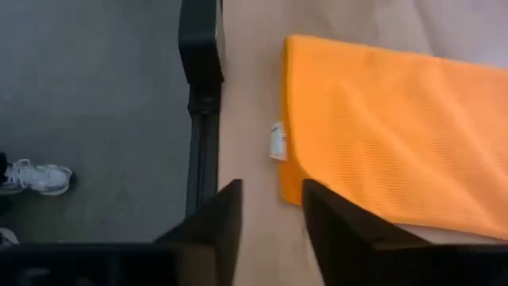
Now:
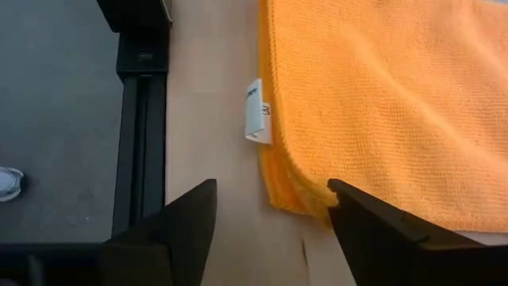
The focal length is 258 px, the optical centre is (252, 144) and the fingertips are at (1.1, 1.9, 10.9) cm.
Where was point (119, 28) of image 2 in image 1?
[191, 81]
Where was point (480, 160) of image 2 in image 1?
[431, 178]
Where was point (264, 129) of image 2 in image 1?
[282, 151]
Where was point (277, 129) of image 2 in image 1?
[292, 150]
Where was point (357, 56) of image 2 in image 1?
[350, 102]
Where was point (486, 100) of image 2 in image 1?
[443, 136]
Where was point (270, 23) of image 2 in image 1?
[288, 78]
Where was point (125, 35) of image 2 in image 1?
[194, 85]
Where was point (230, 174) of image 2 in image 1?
[257, 179]
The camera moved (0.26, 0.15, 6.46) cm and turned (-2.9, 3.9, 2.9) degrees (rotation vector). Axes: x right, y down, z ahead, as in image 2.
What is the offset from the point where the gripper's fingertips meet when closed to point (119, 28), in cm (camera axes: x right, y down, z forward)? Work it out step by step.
In image 1: (191, 81)
Lens distortion: small
With the camera's turn undone = (191, 81) rotated by (2.9, -3.9, -2.9) degrees = (168, 69)
Parallax in x = 168 - 119 = 49 px
Pixels from centre = 168 - 252 = -84 px
Depth = (focal length * move right - pixels from centre * move ahead) / parallax = (258 * 0.26 - (-84) * 6.46) / 49 = (67.08 - (-542.64)) / 49 = 609.72 / 49 = 12.4 cm
Right of the camera = (x - centre x) * depth / focal length = (119 - 252) * 12.4 / 258 = -6.4 cm
Down from the camera = (y - centre y) * depth / focal length = (28 - 144) * 12.4 / 258 = -5.6 cm
Offset = (right, down, depth) - fingertips = (-6.4, -5.6, 12.4) - (1.1, 1.9, 10.9) = (-7.5, -7.5, 1.5) cm
Between the fingers? no
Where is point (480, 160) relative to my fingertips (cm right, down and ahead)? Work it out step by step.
In image 1: (431, 178)
Lens distortion: small
With the camera's turn undone = (431, 178) rotated by (2.9, -3.9, -2.9) degrees = (406, 155)
Parallax in x = 406 - 480 = -74 px
Pixels from centre = 406 - 252 = 154 px
Depth = (focal length * move right - pixels from centre * move ahead) / parallax = (258 * 0.26 - 154 * 6.46) / (-74) = (67.08 - 994.84) / (-74) = -927.76 / (-74) = 12.5 cm
Right of the camera: about 11.2 cm
Down from the camera: about 0.8 cm
Offset = (right, down, depth) - fingertips = (11.2, 0.8, 12.5) - (1.1, 1.9, 10.9) = (10.1, -1.1, 1.6) cm
Between the fingers? no
